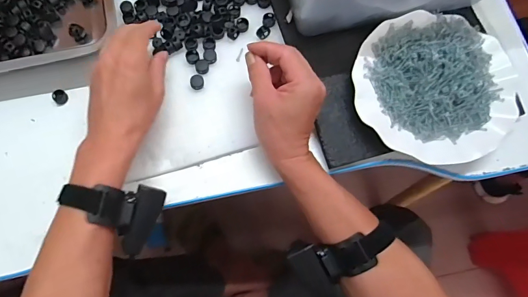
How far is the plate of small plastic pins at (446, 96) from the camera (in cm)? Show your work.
Edge pixels: (351, 77), (517, 77)
Real size ≈ 19.7 cm
Size in pixels = 517 - 351 = 166 px
Focal length ≈ 370 px
Depth = focal length * real size / size in pixels = 370 * 19.7 / 166 = 43.9 cm
